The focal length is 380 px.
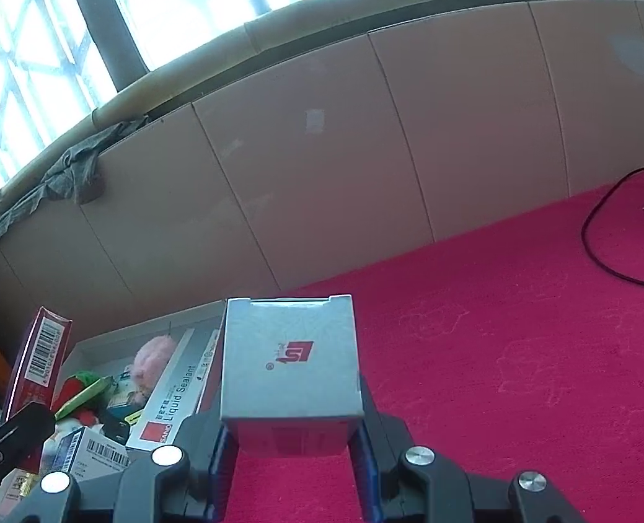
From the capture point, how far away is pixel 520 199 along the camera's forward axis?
418 mm

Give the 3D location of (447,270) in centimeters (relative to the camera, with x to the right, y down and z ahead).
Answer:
(13.3, 0.8, 38.8)

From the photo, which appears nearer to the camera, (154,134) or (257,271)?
(154,134)

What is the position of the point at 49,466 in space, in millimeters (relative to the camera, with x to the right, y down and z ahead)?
(-234, 176, 234)

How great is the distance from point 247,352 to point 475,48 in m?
0.402

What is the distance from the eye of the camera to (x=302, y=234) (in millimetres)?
441

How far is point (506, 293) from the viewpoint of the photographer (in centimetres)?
32.5

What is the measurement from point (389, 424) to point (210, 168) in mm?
374

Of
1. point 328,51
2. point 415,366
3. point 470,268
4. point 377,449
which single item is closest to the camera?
point 377,449

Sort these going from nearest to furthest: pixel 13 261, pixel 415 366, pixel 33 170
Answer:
pixel 415 366 < pixel 33 170 < pixel 13 261

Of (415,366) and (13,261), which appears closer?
(415,366)

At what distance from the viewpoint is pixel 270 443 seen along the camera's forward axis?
0.089 meters

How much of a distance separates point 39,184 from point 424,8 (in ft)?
1.773

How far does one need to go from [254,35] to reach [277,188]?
0.177 meters

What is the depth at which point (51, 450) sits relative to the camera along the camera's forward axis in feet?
0.800

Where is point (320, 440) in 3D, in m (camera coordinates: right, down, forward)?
(0.000, 0.044, 0.087)

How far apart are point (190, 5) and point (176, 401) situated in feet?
1.869

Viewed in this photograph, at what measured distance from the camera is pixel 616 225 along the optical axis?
0.332 metres

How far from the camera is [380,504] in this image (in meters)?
0.064

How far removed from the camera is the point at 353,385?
0.263 ft

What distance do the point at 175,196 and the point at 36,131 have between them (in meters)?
0.452

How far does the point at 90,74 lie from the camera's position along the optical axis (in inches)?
20.99

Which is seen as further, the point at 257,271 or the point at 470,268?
the point at 257,271
